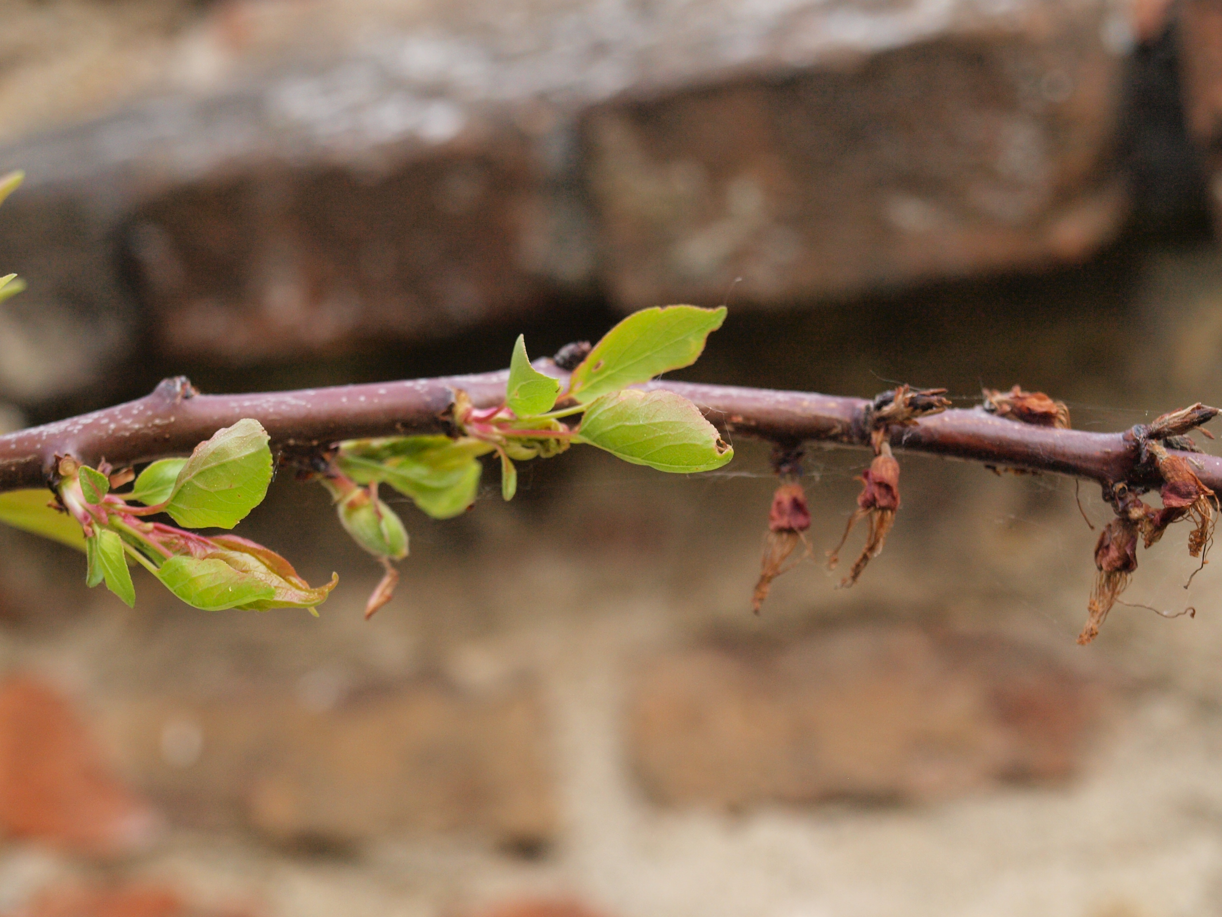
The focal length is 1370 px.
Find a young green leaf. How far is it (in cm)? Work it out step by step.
Position in the image: (654, 432)
Opposite edges: (586, 413), (733, 452)
Span in pixels = sqrt((733 - 586)^2 + (452 - 413)^2) = 152 px
True span: about 2.5 cm
Depth = focal length * true span / span in pixels = 1370 * 2.5 / 152 = 22.5 cm
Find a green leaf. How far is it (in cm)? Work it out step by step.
Position in the image: (644, 349)
Opposite edges: (568, 386), (725, 308)
Span in pixels = sqrt((725 - 568)^2 + (386 - 308)^2) = 175 px
True span: about 3.0 cm
Depth = focal length * true span / span in pixels = 1370 * 3.0 / 175 = 23.5 cm
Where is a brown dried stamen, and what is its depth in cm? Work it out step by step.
Position in the image: (874, 510)
Opposite edges: (844, 587), (890, 445)
Span in pixels = sqrt((890 - 844)^2 + (587 - 445)^2) = 149 px
True span: about 2.6 cm
Depth = focal length * true span / span in pixels = 1370 * 2.6 / 149 = 23.9 cm
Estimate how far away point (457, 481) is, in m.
0.284
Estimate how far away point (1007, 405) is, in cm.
25.7
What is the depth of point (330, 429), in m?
0.251
